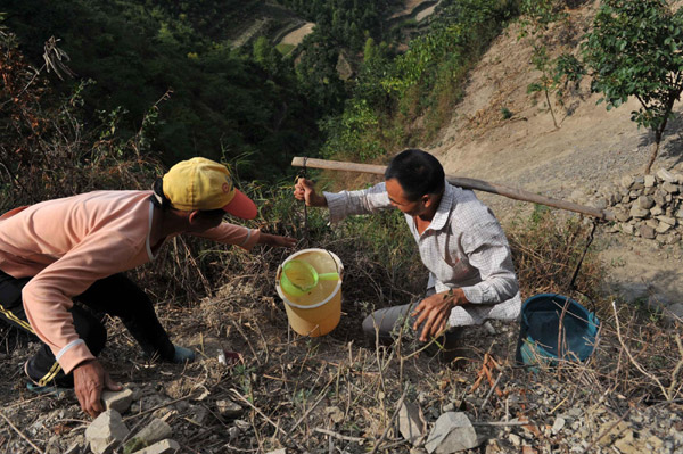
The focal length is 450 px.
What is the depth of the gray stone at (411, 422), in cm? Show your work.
Edge pixels: (409, 401), (413, 444)
Physical span: about 13.9 cm
Span in pixels = sqrt((413 - 409)^2 + (444 - 401)^2) = 43 px
Depth = focal length * physical span / span in pixels = 450 * 13.9 / 43 = 145.5 cm
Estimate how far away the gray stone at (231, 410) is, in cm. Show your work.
Edge pixels: (215, 402), (242, 415)
Physical span: about 11.0 cm
Span in pixels = sqrt((242 - 215)^2 + (415 - 402)^2) = 30 px
Depth = focal length * physical span / span in pixels = 450 * 11.0 / 30 = 165.0 cm
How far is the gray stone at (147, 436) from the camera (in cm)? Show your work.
Edge pixels: (123, 448), (170, 427)
Physical span: about 16.6 cm
Span in pixels = sqrt((170 - 123)^2 + (448 - 427)^2) = 51 px
Depth = focal length * physical span / span in pixels = 450 * 16.6 / 51 = 146.5 cm
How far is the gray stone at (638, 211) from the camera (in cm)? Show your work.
Edge pixels: (629, 211), (649, 211)
Physical span: about 22.9 cm
Span in pixels = 649 - 629 = 20 px
Depth = focal length * physical span / span in pixels = 450 * 22.9 / 20 = 515.2 cm
